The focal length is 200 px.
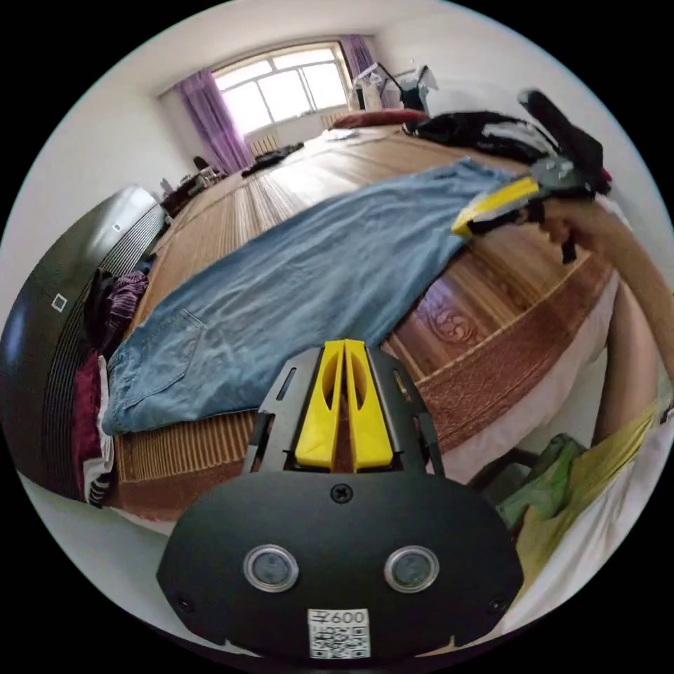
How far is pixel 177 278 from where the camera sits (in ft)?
2.27

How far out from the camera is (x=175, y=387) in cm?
36.2

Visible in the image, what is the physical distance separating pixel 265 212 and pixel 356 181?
424 mm

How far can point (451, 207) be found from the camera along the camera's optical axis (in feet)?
1.43

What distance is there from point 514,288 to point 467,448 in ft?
1.01

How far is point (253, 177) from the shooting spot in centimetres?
124.7

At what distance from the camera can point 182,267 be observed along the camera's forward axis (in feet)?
2.39

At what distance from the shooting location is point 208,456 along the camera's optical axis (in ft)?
1.00

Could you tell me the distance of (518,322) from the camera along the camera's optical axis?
0.880 ft

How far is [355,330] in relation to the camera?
0.29 meters

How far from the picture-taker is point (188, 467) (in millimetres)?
299

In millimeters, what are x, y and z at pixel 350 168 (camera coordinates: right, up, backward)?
(49, 921, -795)

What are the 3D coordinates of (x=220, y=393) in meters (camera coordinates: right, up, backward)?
(-0.228, -0.090, -0.327)

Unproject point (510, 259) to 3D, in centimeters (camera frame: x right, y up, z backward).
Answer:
(37.9, 19.2, -32.3)

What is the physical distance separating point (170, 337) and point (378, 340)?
1.803 ft
